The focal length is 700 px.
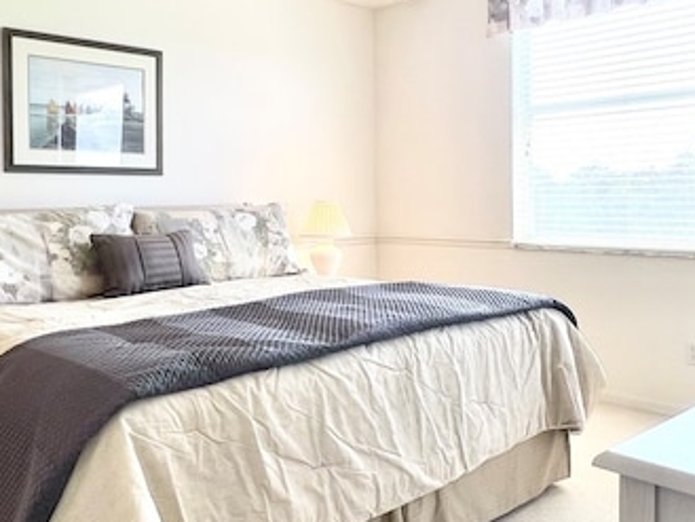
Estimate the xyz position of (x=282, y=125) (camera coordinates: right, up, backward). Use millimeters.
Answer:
(-424, 863, -4458)

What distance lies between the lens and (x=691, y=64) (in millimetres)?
3526

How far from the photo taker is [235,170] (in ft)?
13.8

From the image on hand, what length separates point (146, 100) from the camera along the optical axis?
12.3 ft

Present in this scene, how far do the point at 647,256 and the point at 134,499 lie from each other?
309 centimetres

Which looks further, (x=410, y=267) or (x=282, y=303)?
(x=410, y=267)

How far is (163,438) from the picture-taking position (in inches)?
59.6

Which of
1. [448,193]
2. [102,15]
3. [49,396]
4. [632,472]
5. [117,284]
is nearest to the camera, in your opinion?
[632,472]

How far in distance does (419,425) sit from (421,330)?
0.29 metres

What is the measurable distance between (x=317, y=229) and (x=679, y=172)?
1977 mm

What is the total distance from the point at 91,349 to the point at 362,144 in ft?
11.2

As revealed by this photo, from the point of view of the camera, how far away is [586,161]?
13.0 ft

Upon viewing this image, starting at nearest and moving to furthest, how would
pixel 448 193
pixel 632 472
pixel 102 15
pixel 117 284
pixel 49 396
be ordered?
1. pixel 632 472
2. pixel 49 396
3. pixel 117 284
4. pixel 102 15
5. pixel 448 193

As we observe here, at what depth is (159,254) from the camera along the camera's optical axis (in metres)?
3.01

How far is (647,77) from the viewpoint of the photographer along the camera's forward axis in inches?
145

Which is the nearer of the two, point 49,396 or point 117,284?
point 49,396

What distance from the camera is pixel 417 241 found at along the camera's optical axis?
4.79m

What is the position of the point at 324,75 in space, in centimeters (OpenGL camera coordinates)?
(-16, 124, -468)

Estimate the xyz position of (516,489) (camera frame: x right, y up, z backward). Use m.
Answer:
(0.61, -0.82, -2.58)

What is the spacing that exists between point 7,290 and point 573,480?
7.77 feet

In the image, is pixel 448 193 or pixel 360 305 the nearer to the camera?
pixel 360 305

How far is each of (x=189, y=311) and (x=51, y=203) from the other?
1.41 m

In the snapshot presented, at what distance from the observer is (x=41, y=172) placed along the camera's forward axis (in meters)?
3.39
